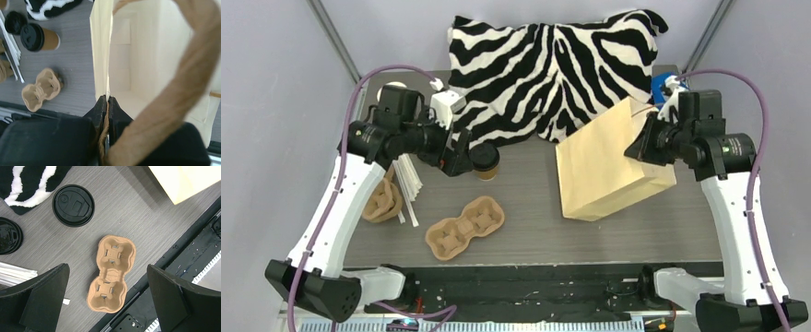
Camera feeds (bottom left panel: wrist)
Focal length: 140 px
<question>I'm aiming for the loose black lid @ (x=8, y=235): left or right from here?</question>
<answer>Left.</answer>
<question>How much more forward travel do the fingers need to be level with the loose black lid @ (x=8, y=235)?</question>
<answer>6 inches.</answer>
